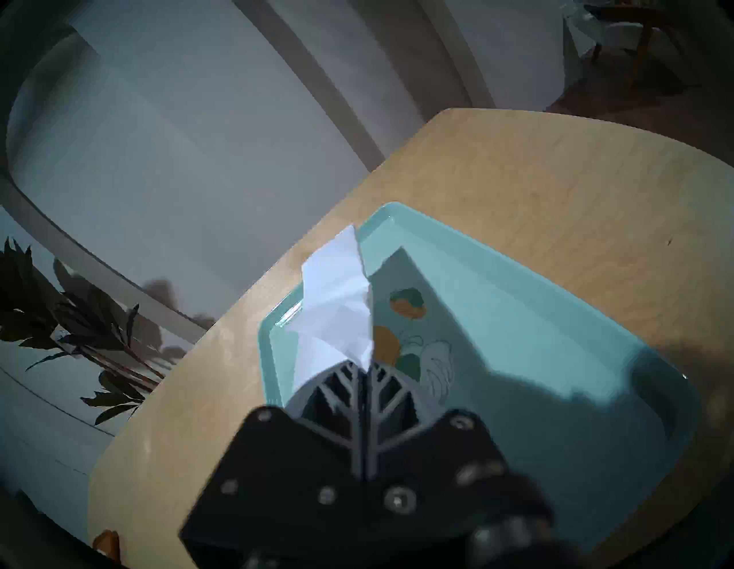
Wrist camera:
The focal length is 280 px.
far object the paper at column 337, row 305 vs point column 607, row 152	Point column 607, row 152
camera range to point column 337, row 25	45.0in
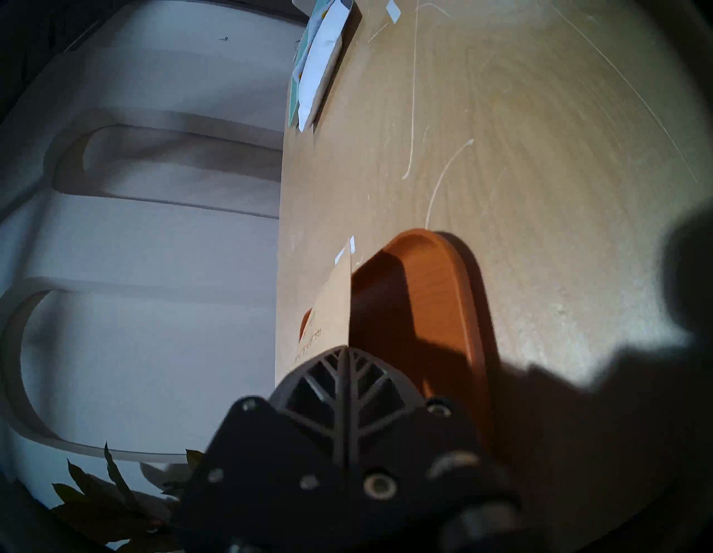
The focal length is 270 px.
far object point column 380, row 274 vs the tray at column 432, row 301	Point column 380, row 274
camera range to point column 222, row 319	58.1in
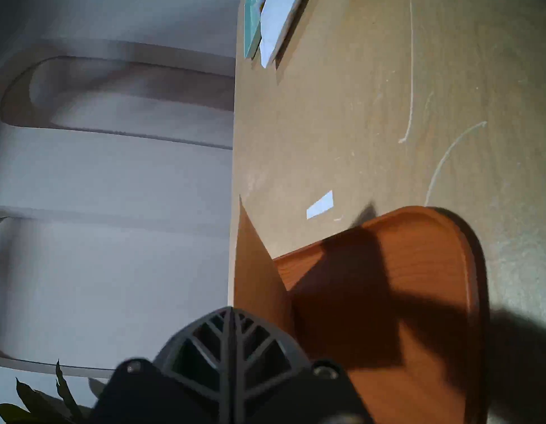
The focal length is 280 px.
far object point column 401, row 176 vs the tray at column 426, row 308	Point column 401, row 176
camera range to point column 408, row 181	6.2in
